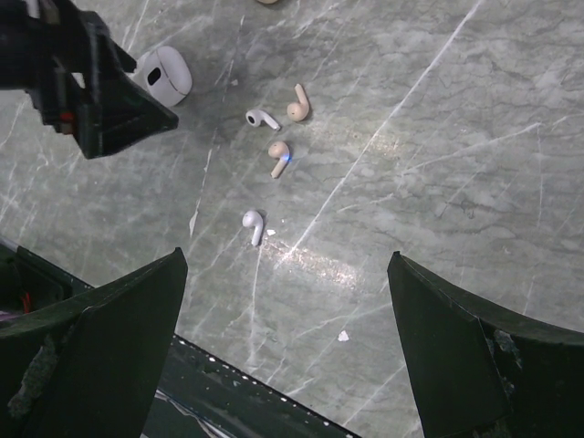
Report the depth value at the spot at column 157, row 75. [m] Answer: 0.367m
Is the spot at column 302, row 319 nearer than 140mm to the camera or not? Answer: no
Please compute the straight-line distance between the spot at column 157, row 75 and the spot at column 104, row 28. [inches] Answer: 6.4in
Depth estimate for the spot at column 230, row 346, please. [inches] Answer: 13.3in
